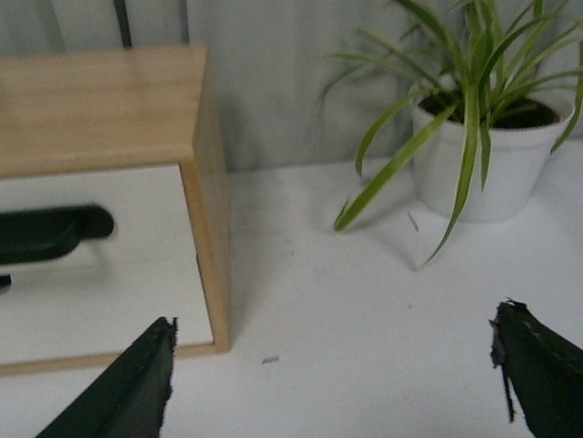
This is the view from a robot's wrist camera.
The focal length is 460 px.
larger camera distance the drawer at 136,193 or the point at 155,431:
The drawer at 136,193.
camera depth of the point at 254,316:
18.4 inches.
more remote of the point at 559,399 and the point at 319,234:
The point at 319,234.
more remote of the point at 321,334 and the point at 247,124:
The point at 247,124.
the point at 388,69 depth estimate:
24.6 inches.
